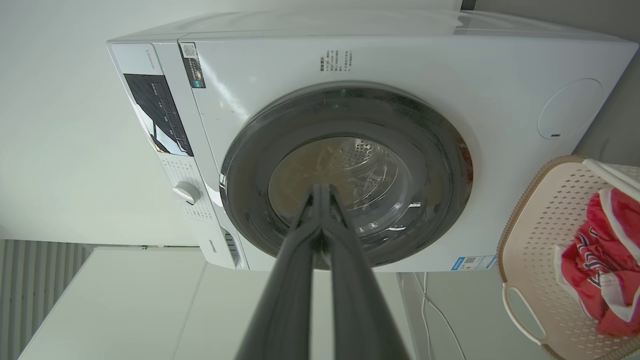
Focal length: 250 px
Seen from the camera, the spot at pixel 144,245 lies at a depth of 150.8 cm.
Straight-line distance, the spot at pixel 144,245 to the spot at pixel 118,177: 54.6 cm.
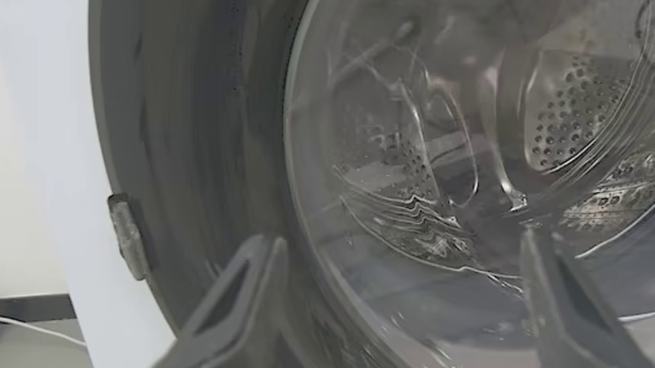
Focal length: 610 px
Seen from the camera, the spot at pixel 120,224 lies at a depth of 34.3 cm.
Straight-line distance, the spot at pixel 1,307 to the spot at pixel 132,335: 85.8 cm.
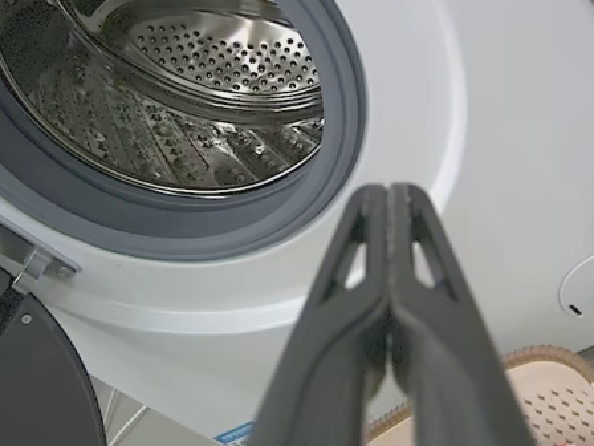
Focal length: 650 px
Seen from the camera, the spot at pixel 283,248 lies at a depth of 59.4 cm.
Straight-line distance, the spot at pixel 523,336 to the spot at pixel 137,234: 37.2 cm.
